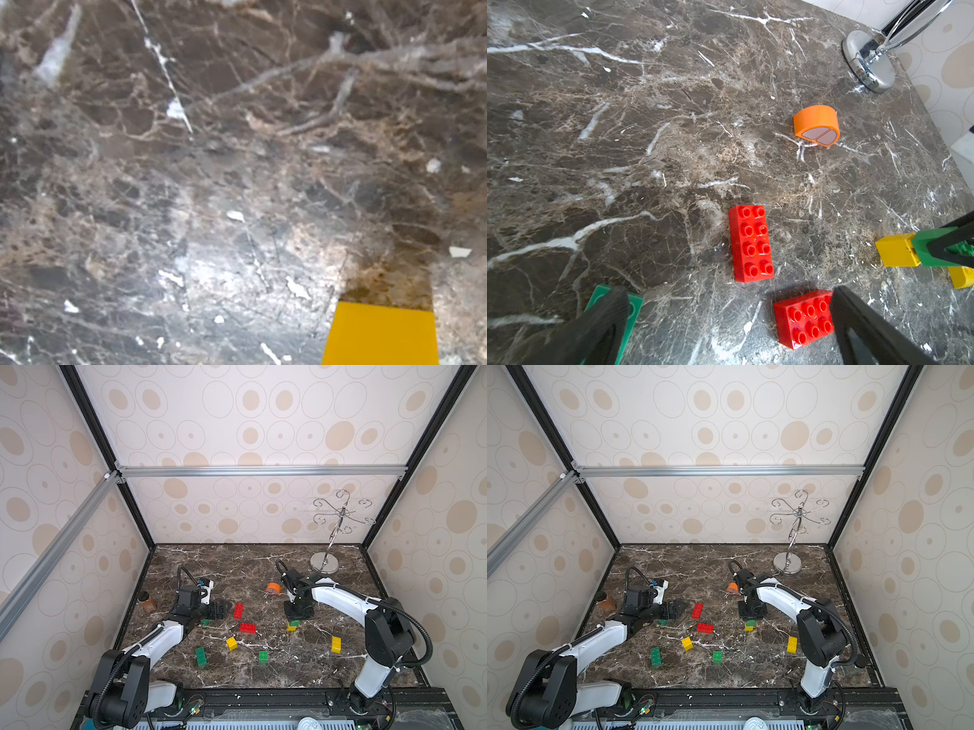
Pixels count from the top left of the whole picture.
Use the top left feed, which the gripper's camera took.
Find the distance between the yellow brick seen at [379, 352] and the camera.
11.0 centimetres

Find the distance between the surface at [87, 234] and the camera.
16.0 centimetres

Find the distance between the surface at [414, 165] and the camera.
11.8 centimetres

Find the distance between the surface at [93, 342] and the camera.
17.3 centimetres

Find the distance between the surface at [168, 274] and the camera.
15.5 centimetres

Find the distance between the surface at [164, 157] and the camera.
14.4 centimetres

